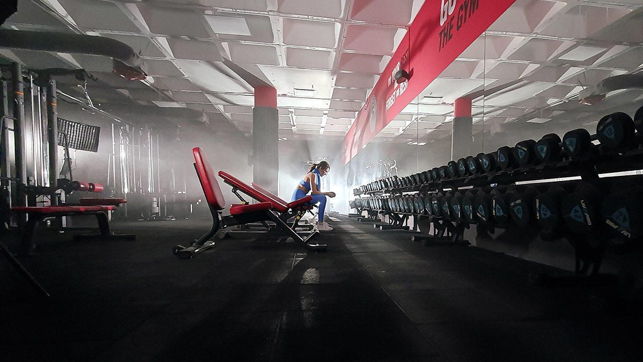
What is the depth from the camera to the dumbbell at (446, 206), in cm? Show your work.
Edges: (447, 193), (447, 218)
Real size parallel to the image plane ≈ 24.5 cm
Size in pixels = 218 - 193 = 25 px
Focal length ≈ 290 px
Distance = focal length * real size / size in pixels = 290 * 24.5 / 25 = 284.2 cm
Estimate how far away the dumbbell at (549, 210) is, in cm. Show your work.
Edges: (551, 186), (546, 241)
Real size parallel to the image plane ≈ 29.5 cm
Size in pixels = sqrt((551 - 546)^2 + (241 - 186)^2) = 55 px
Distance = focal length * real size / size in pixels = 290 * 29.5 / 55 = 155.5 cm
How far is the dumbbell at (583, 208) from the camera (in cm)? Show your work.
Edges: (583, 182), (583, 235)
Real size parallel to the image plane ≈ 25.4 cm
Size in pixels = 235 - 182 = 53 px
Distance = focal length * real size / size in pixels = 290 * 25.4 / 53 = 139.0 cm
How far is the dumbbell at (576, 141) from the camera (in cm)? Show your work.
Edges: (562, 144), (593, 144)
Real size parallel to the image plane ≈ 17.4 cm
Size in pixels = 593 - 562 = 31 px
Distance = focal length * real size / size in pixels = 290 * 17.4 / 31 = 162.8 cm
